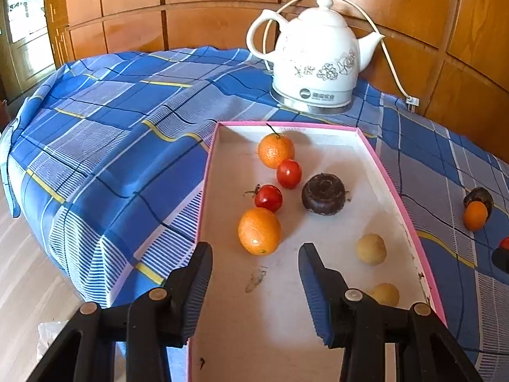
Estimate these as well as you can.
Question: If someone viewed this photo upside down, would the white ceramic electric kettle look lower than the small yellow fruit at 370,247 to them?
Answer: Yes.

Question: Using a heat-style depth colormap where near is light and far is dark, would the white ceramic electric kettle or the large orange at 259,226 be the darker patch? Answer the white ceramic electric kettle or the large orange at 259,226.
Answer: The white ceramic electric kettle.

Question: Consider two claims. First: the small yellow fruit at 370,247 is farther from the lens than the white ceramic electric kettle. Second: the white ceramic electric kettle is farther from the lens than the small yellow fruit at 370,247. Which one is wrong, the first claim or the second claim?
Answer: The first claim.

Question: Which way in the image should the large orange at 259,226 be dragged so it ends up nearer the small yellow fruit at 370,247, left or right?
Answer: Right.

Question: Which is nearer to bumping into the top border of the picture: the white ceramic electric kettle or the small yellow fruit at 370,247?
Answer: The white ceramic electric kettle.

Question: Suppose the robot is aiming for the small yellow fruit at 370,247 but is positioned above the large orange at 259,226 by mistake. To fix this, should it move right or left?
Answer: Right.

